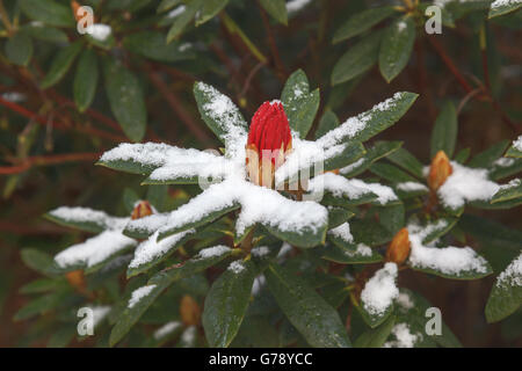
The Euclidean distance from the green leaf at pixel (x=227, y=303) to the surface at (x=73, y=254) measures fourteen centimetres.
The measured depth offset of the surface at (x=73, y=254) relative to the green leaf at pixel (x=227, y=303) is eight centimetres.
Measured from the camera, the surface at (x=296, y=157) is forty-eight centimetres away.
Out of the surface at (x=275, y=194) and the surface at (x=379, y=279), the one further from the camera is the surface at (x=379, y=279).
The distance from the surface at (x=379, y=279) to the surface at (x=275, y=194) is eleven centimetres.
